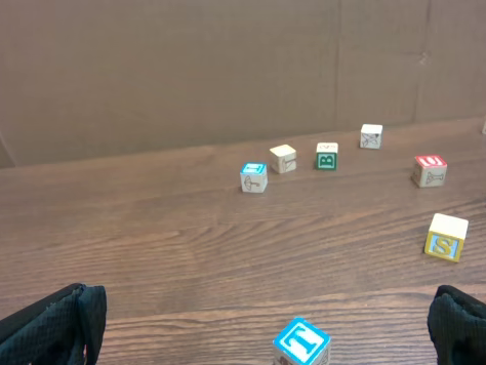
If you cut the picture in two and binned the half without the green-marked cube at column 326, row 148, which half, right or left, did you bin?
left

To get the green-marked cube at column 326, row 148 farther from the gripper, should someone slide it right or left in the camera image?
right

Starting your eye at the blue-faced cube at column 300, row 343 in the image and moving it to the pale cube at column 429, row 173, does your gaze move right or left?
right

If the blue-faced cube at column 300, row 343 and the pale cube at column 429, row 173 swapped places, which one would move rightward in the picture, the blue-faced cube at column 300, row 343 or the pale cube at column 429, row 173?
the blue-faced cube

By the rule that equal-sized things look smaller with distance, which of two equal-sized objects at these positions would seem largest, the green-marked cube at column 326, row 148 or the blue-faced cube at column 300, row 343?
the blue-faced cube

